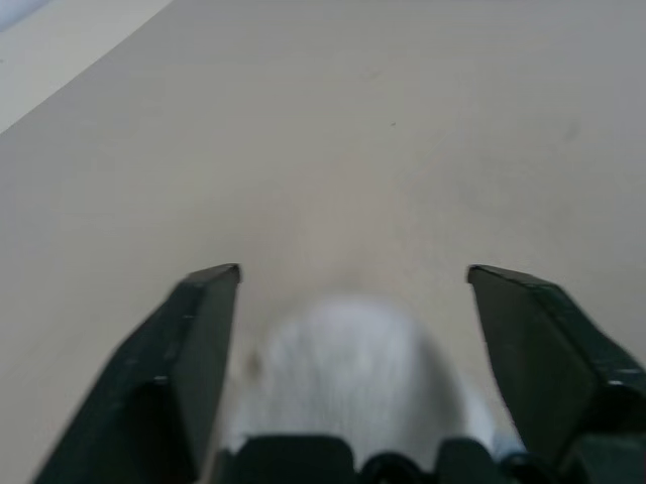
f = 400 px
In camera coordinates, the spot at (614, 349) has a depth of 6 centimeters.
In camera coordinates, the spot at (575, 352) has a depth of 6 centimeters.
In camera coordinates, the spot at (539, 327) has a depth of 7 centimeters.
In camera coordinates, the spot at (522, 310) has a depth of 8 centimeters.
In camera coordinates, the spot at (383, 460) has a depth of 7 centimeters.
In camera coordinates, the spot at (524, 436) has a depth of 8 centimeters.
